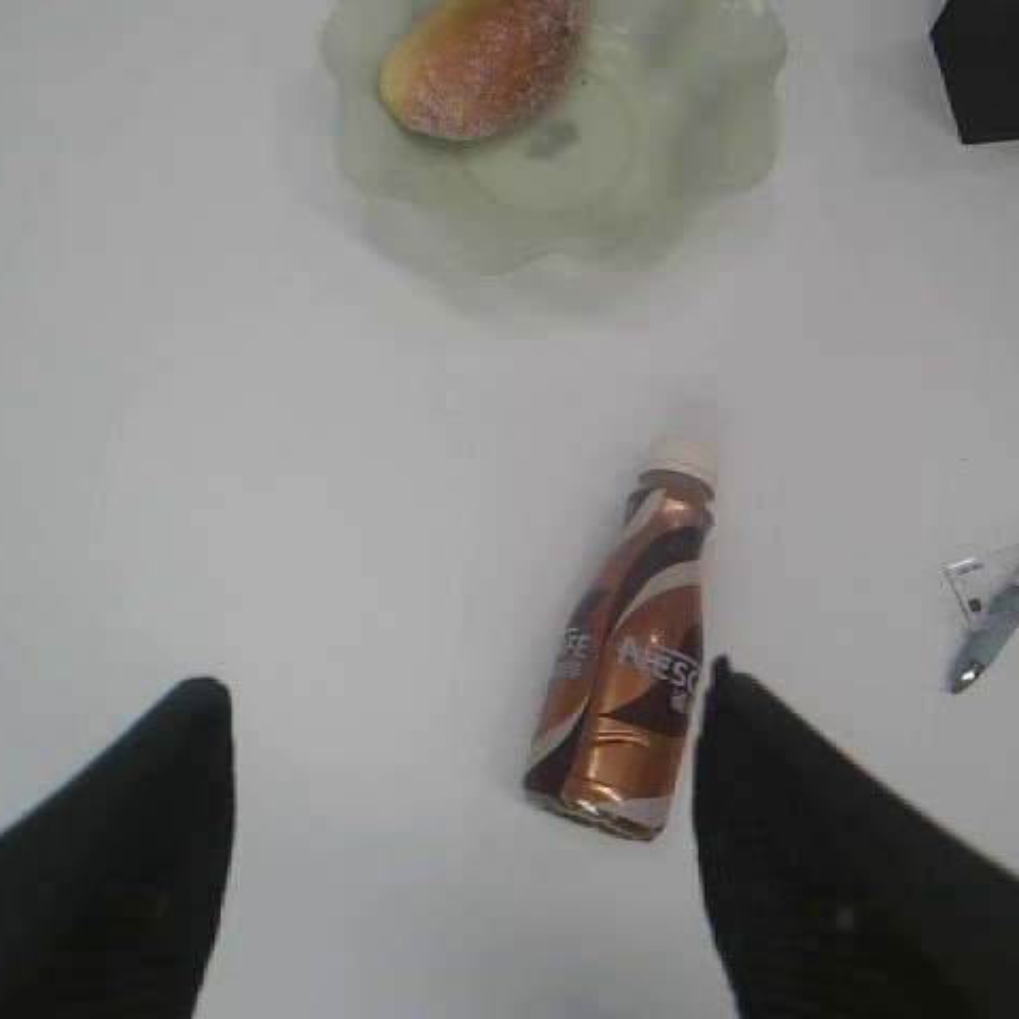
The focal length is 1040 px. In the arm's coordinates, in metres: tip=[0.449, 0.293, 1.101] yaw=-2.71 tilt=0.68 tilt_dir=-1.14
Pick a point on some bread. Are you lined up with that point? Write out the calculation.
Bread: pixel (480, 64)
Going straight down, the gripper lands at: (455, 798)
Gap right in the image ≈ 0.010 m
Gap up in the image ≈ 0.326 m
Image right, in the arm's axes = (cos(yaw), sin(yaw)) = (cos(-2.71), sin(-2.71)) = (-0.908, -0.418)
Image up, in the arm's axes = (-sin(yaw), cos(yaw)) = (0.418, -0.908)
Move = gap right · image right + gap up · image up = 0.010 · (-0.908, -0.418) + 0.326 · (0.418, -0.908) = (0.127, -0.300) m
New position = tip + move = (0.449, 0.293) + (0.127, -0.300) = (0.576, -0.007) m
Distance to move = √(0.127² + (-0.300)²) = 0.326 m
Lined up (within 0.02 m)? 0.326 ≥ 0.02, so no
